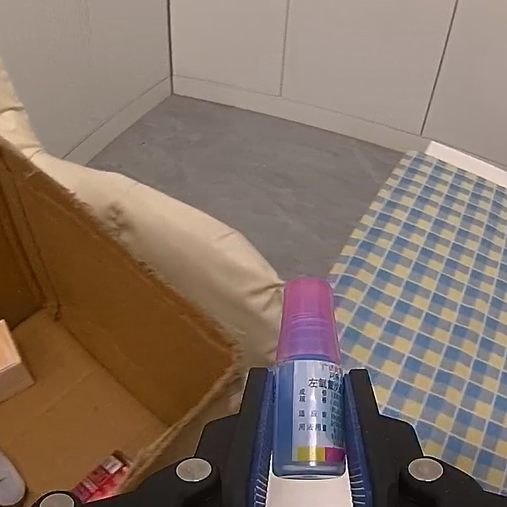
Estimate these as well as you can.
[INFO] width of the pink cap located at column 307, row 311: 1.5 cm.
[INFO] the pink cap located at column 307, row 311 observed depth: 13.0 cm.
